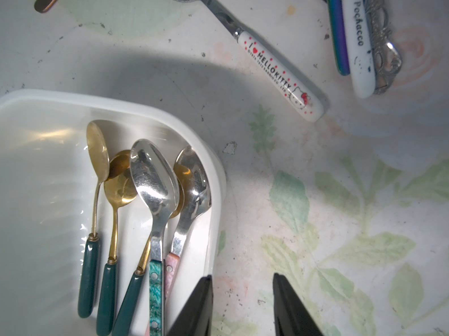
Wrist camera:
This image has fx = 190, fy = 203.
The forward offset of the spoon @ (98, 154) from the gripper's fingertips along the approach axis is 82 mm.
For a straight-on approach to the spoon @ (98, 154), shift the end effector 113 mm left and 30 mm up.
